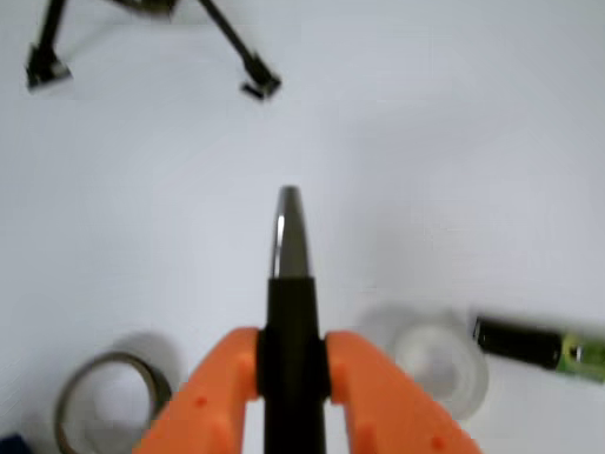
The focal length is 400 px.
Along the camera's viewing axis, the spot at pixel (438, 57) is 29 cm out.
For the spot at pixel (260, 53) versus the spot at pixel (210, 235), closer to the camera is the spot at pixel (210, 235).
The picture puts the spot at pixel (53, 255) at a depth of 24 cm.
The distance from the camera to the spot at pixel (451, 192) is 24 cm.
The distance from the camera to the spot at pixel (290, 148) is 26 cm.
The distance from the spot at pixel (290, 148) to the spot at pixel (6, 188) is 18 cm.
The z-distance from the camera to the spot at pixel (6, 188) is 26 cm.
